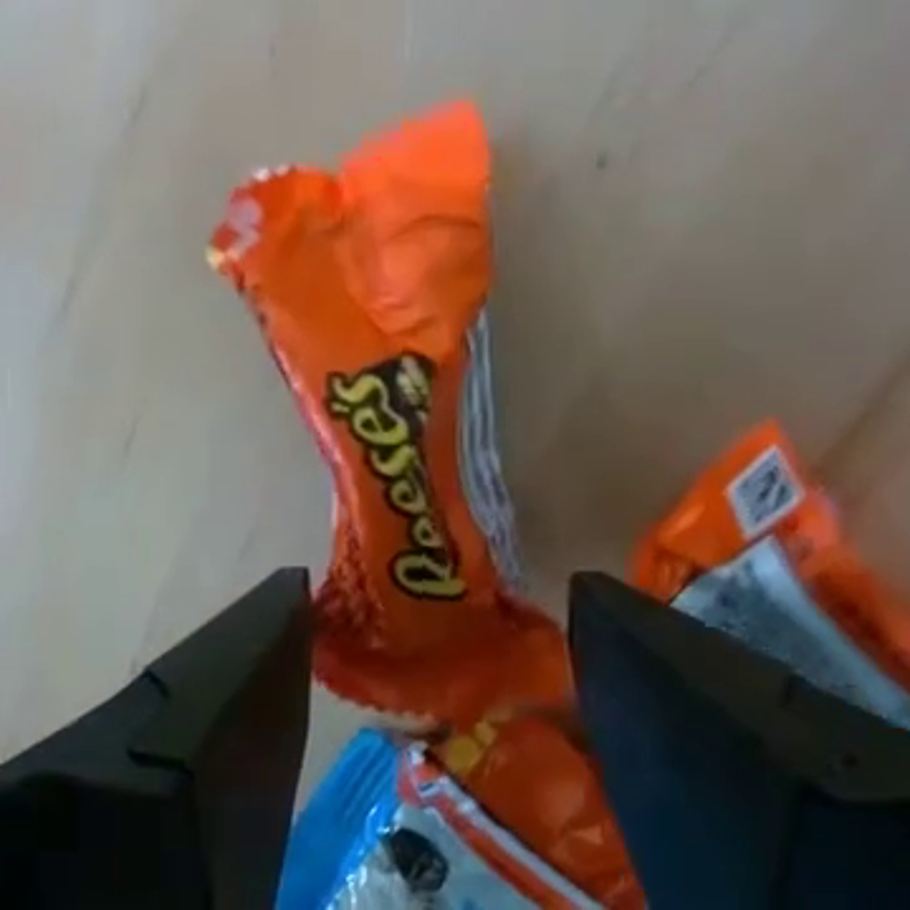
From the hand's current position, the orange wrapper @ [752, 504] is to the right.
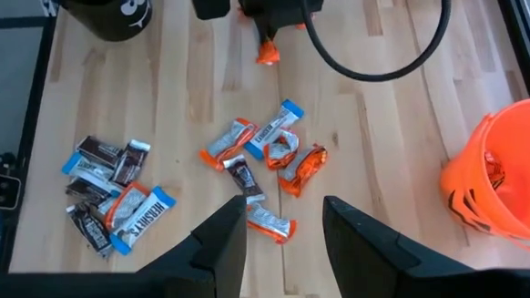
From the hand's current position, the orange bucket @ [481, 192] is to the right.
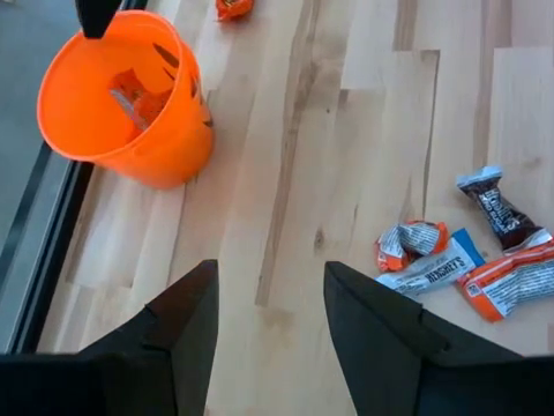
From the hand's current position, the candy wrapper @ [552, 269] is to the right.
